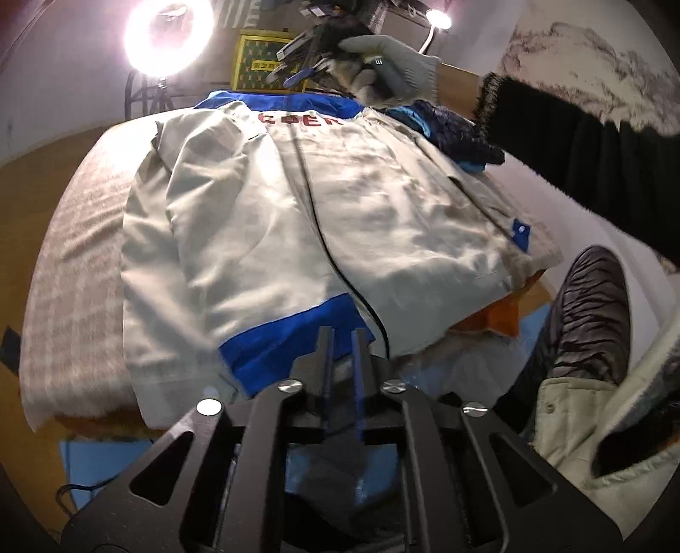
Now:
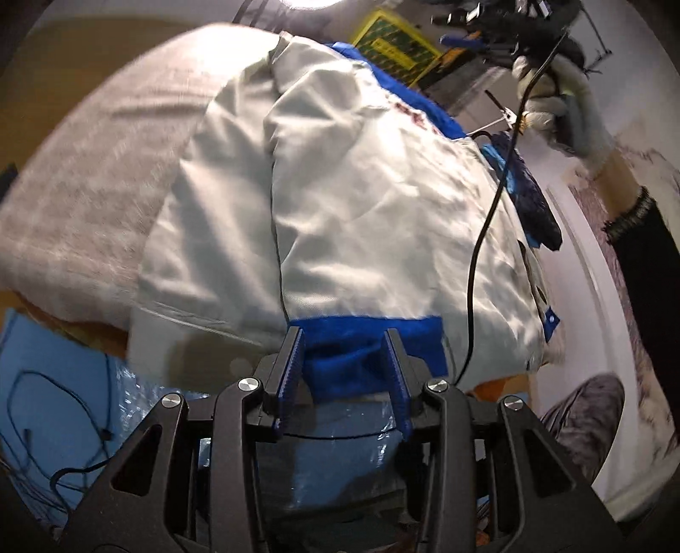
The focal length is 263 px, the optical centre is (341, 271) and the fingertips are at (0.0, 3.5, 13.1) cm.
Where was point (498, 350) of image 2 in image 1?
[451, 291]
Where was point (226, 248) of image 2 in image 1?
[169, 320]
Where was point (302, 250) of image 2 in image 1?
[209, 298]
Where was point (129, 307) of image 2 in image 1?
[130, 386]
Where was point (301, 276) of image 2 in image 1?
[213, 317]
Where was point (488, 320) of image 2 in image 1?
[422, 271]
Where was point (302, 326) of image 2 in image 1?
[221, 351]
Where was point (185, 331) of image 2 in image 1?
[167, 386]
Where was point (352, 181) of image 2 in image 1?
[245, 219]
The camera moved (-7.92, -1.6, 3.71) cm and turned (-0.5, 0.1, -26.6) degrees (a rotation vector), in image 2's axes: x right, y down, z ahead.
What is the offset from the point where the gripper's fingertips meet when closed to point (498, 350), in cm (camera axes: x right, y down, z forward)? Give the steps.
In image 1: (451, 291)
Lens distortion: too large to triangulate
Estimated depth ≈ 26.5 cm
Right of the camera ≈ 19.0 cm
Down from the camera ≈ 9.5 cm
Offset = (right, down, depth) - fingertips = (19.0, 9.5, 26.5) - (0.0, 3.5, 13.1) = (19.0, 6.0, 13.4) cm
If I closed now, would that point be between the fingertips? no
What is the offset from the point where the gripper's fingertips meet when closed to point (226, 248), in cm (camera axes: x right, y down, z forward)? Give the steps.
In image 1: (169, 320)
Lens distortion: too large to triangulate
Estimated depth ≈ 15.2 cm
Right of the camera ≈ -7.1 cm
Down from the camera ≈ -1.4 cm
Offset = (right, down, depth) - fingertips = (-7.1, -1.4, 15.2) - (0.0, 3.5, 13.1) = (-7.1, -4.9, 2.1) cm
If I closed now, would that point be between the fingertips? no
